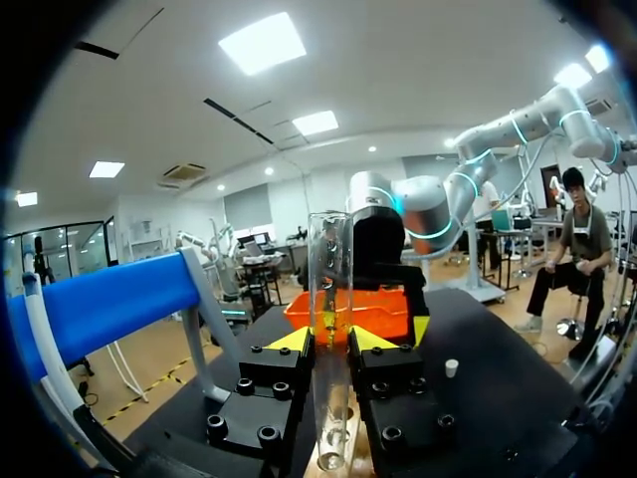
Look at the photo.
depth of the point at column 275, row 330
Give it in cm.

Around 56.0 cm

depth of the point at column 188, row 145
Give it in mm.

Around 2375 mm

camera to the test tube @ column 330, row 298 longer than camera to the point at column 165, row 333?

No

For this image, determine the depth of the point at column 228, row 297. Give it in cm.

Around 254.2 cm

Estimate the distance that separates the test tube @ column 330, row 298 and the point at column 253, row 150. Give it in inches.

Around 156.7 in

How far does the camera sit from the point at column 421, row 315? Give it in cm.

Around 21.5 cm

